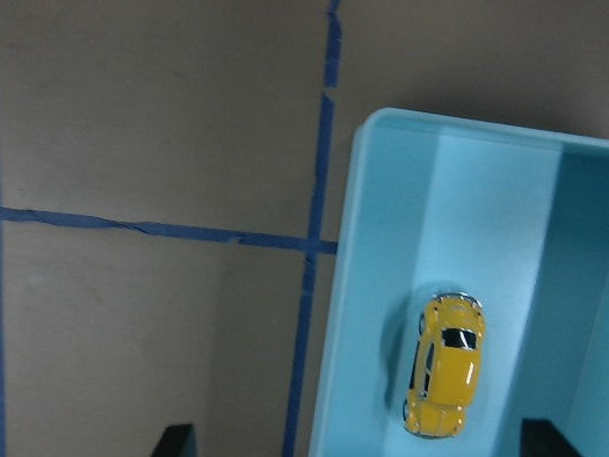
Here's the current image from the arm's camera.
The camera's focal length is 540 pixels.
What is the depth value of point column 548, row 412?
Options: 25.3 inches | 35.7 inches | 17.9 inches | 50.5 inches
17.9 inches
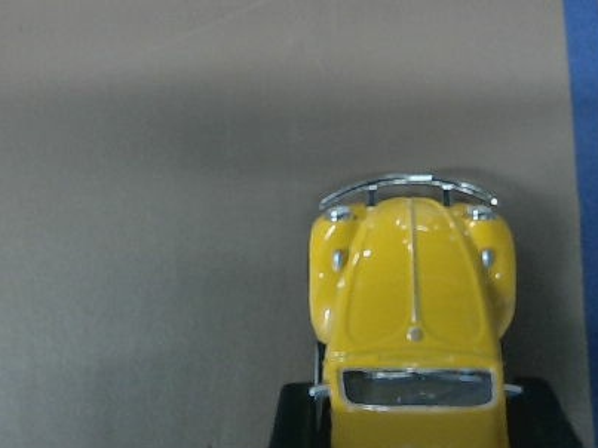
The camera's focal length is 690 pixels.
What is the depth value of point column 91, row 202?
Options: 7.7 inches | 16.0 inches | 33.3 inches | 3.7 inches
7.7 inches
